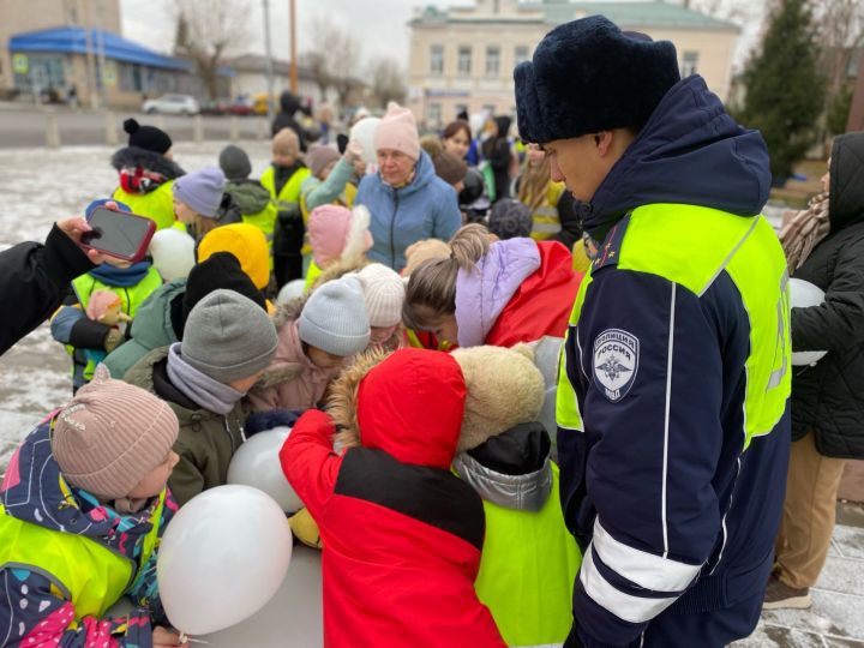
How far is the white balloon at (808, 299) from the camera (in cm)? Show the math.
Opposite edges: (806, 281), (810, 366)
Real span ≈ 31.7 cm
Span in pixels = √((810 - 806)² + (366 - 281)²) = 85 px
Focal length ≈ 610 px
Distance from the camera = focal length × real span / span in pixels = 610 × 31.7 / 85 = 227.5 cm
